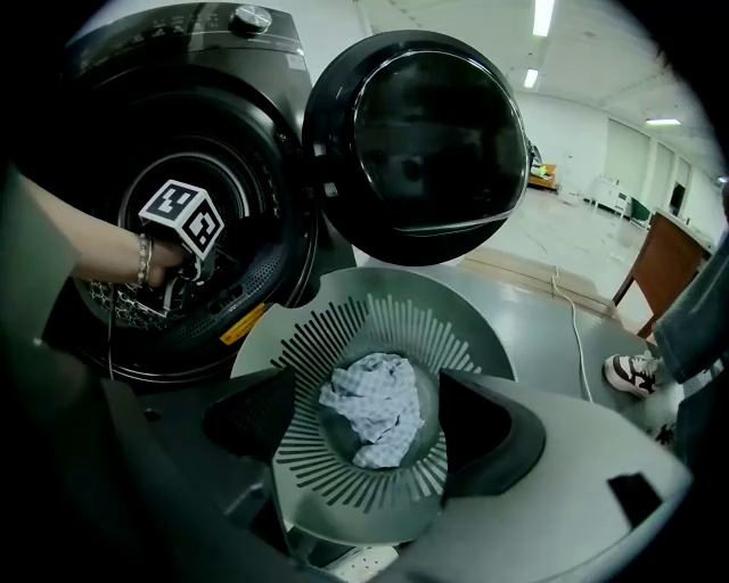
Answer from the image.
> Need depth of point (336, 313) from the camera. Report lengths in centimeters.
35.5 centimeters.
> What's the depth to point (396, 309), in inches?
13.1 inches.
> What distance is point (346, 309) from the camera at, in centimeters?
35.7 centimeters.
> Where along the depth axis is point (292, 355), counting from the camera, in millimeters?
307 millimeters.
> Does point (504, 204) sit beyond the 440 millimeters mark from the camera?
No.
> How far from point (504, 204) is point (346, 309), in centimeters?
39.2 centimeters.
